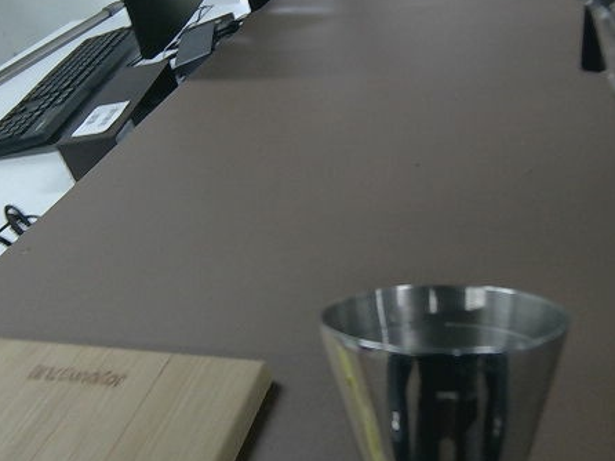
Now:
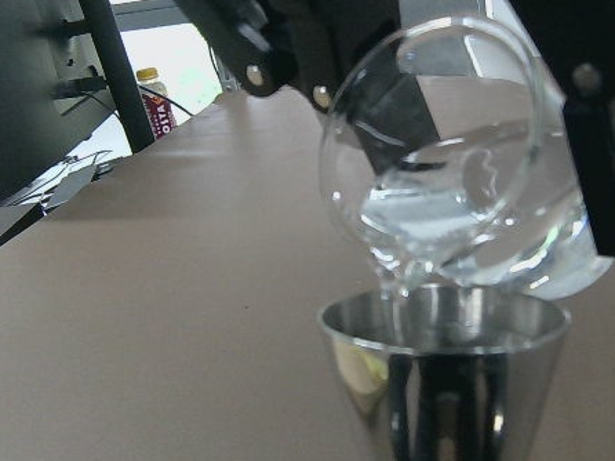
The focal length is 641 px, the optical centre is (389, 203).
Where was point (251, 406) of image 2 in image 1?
[451, 255]
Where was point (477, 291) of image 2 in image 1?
moved
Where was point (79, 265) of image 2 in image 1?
[242, 122]
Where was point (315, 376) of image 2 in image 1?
[504, 230]
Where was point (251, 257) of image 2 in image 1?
[409, 117]
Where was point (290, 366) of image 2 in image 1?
[477, 220]
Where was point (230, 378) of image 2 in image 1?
[424, 230]
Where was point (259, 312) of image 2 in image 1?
[433, 170]
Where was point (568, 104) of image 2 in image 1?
on the gripper
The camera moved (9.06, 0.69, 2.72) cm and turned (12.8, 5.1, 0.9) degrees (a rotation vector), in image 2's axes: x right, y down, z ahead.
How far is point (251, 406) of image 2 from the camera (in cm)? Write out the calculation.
Same point in image 1: (451, 255)
Lens distortion: small
With the camera's turn undone = (451, 255) rotated by (-12.8, -5.1, -0.9) degrees = (397, 403)
Parallax in x = 397 - 251 = 146 px
Pixels from centre = 397 - 389 = 8 px
Depth = (focal length · move right - pixels from centre · move ahead) / parallax = (641 · 9.06 - 8 · 2.72) / 146 = (5807.46 - 21.76) / 146 = 5785.7 / 146 = 39.6 cm
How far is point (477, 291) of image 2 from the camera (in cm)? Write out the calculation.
Same point in image 1: it moved, so can't triangulate
Estimated depth ≈ 14.5 cm
